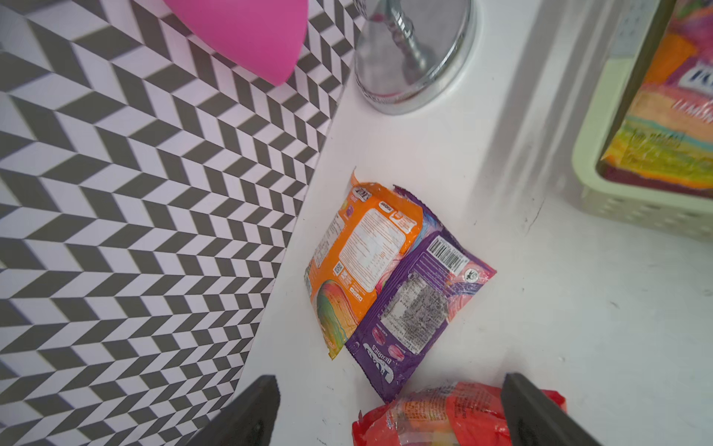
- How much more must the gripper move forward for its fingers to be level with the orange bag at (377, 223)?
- 6.3 inches
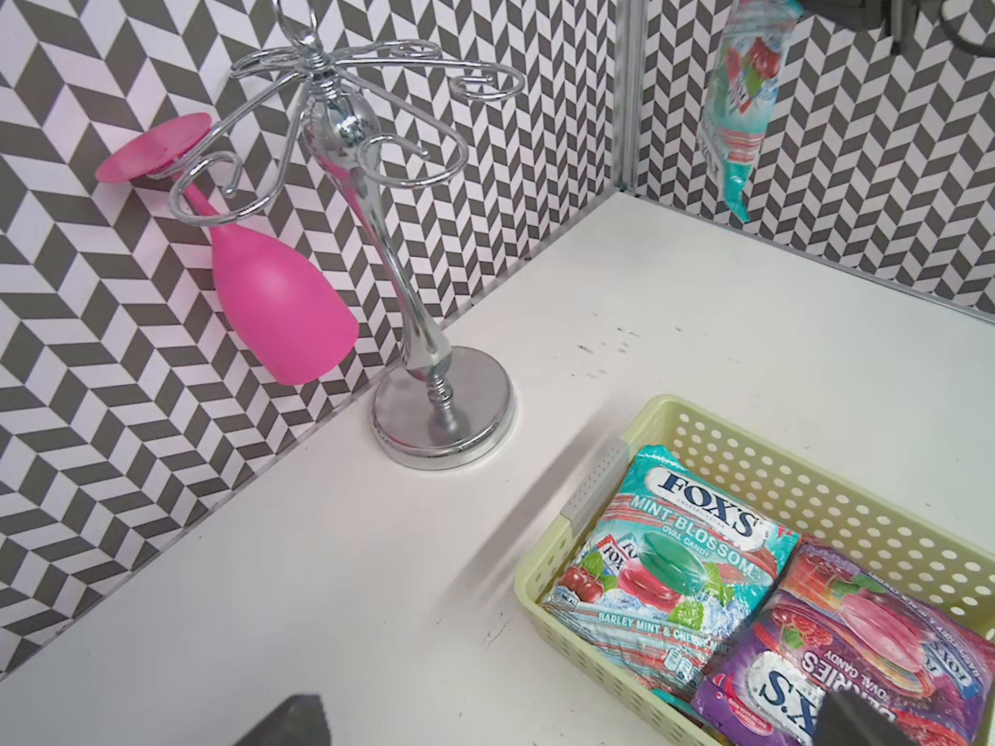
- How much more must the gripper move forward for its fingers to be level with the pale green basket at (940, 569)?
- 8.5 inches
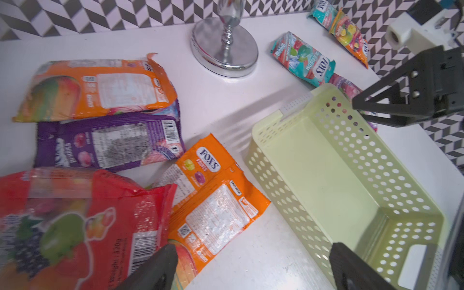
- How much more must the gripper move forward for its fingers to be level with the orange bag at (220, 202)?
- 4.1 inches
